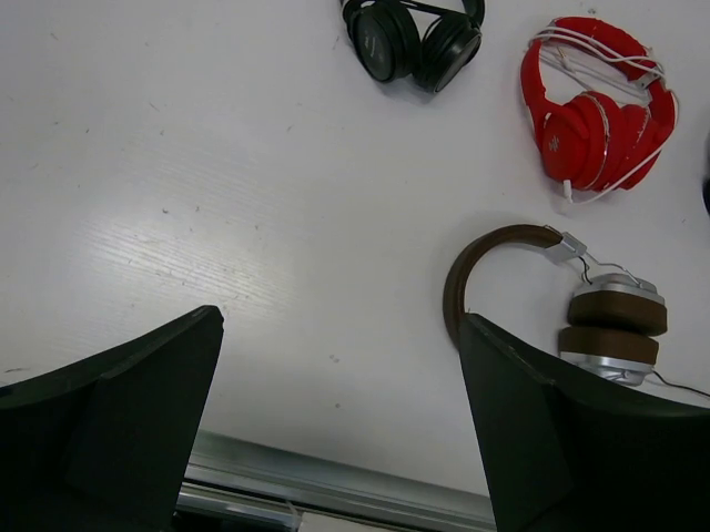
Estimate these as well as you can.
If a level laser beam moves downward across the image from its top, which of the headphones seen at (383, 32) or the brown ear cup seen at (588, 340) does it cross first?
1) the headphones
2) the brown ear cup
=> 1
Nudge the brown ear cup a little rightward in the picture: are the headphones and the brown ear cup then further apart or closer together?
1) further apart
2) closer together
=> 1
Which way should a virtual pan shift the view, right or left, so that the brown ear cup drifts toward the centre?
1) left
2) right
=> 2
